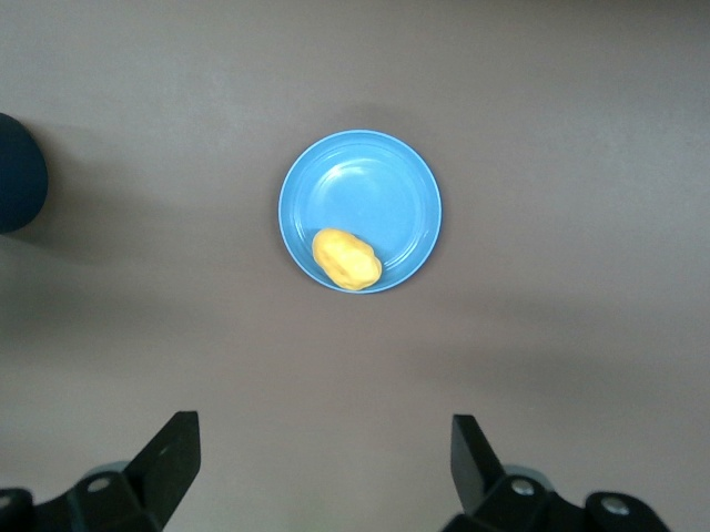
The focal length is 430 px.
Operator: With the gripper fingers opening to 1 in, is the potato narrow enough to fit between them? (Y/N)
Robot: N
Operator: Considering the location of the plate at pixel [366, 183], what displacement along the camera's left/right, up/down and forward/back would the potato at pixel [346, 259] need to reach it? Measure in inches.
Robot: 0.9 in right, 3.8 in up, 1.1 in forward
